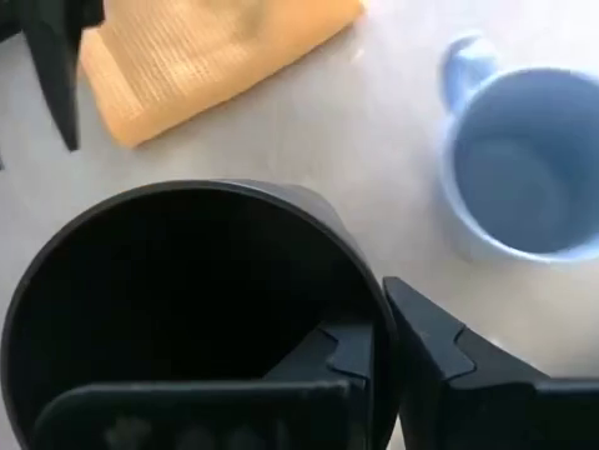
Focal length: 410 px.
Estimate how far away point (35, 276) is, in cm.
8.5
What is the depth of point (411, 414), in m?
0.08
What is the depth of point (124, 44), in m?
0.28
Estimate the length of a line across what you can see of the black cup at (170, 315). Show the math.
Physical span ≈ 7.9 cm
Endpoints: (8, 315), (392, 315)
Apparent span = 392 - 8 = 384 px
